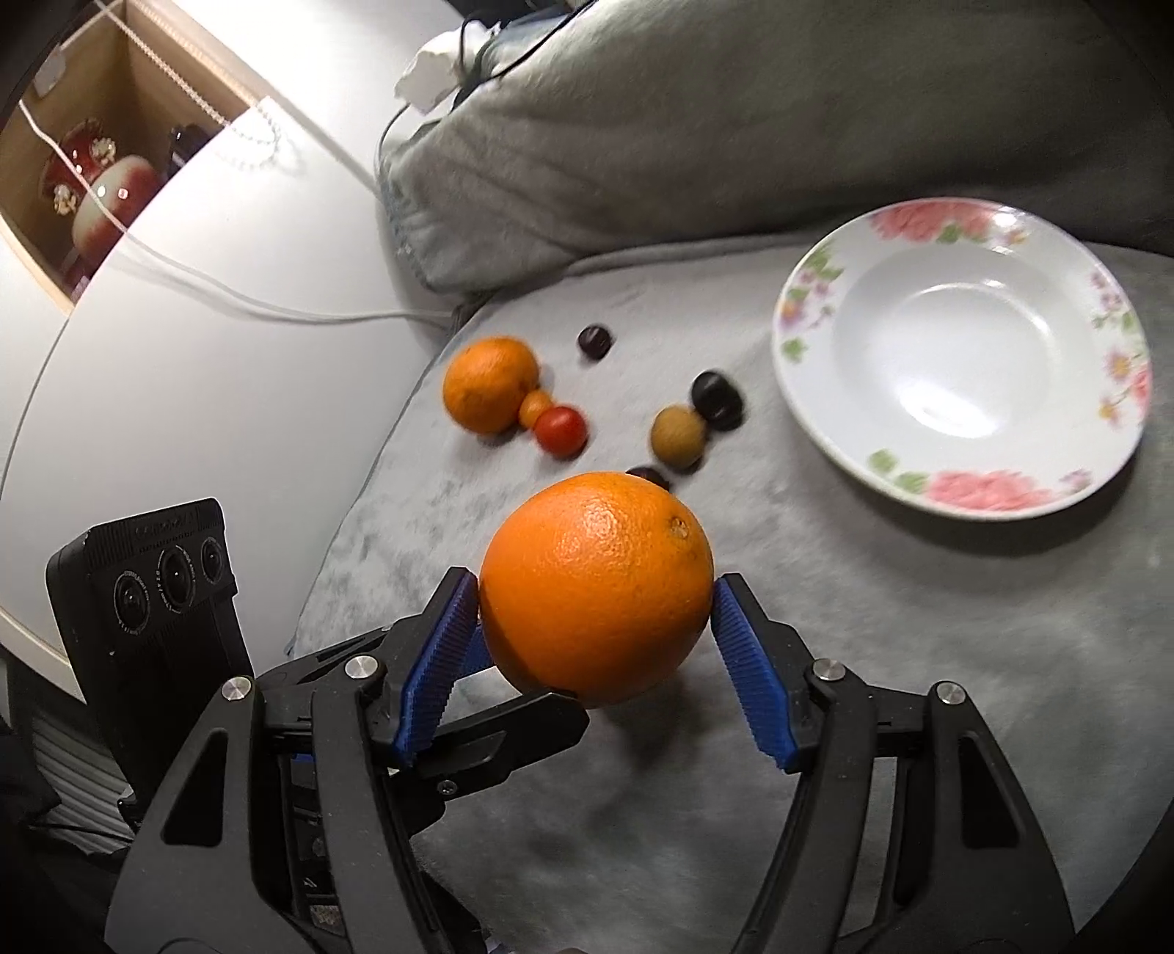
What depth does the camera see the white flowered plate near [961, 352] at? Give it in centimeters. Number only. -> 14.5
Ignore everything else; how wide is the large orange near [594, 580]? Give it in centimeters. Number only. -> 5.9
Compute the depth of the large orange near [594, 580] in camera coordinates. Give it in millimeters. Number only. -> 97
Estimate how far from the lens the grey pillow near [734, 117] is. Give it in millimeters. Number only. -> 187
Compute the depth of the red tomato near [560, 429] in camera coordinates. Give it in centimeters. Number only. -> 25.3
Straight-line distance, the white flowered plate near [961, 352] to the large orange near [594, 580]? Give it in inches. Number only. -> 7.3
